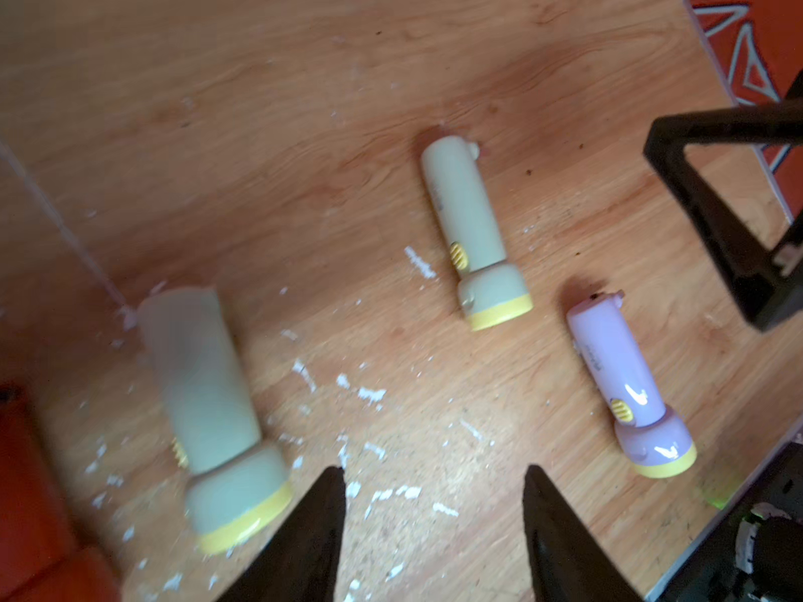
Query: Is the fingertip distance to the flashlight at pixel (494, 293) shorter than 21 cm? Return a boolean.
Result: True
